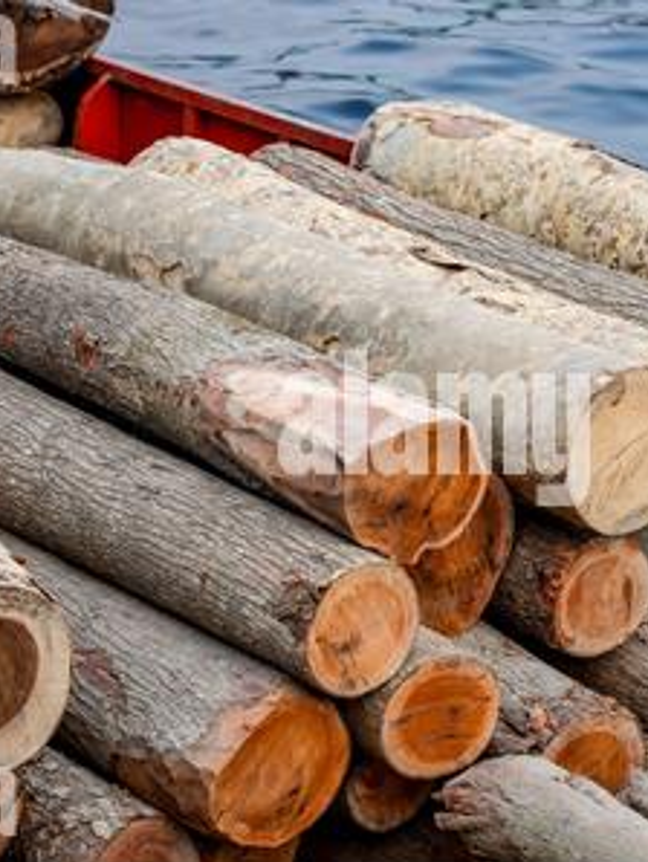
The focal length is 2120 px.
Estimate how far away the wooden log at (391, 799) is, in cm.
562.5
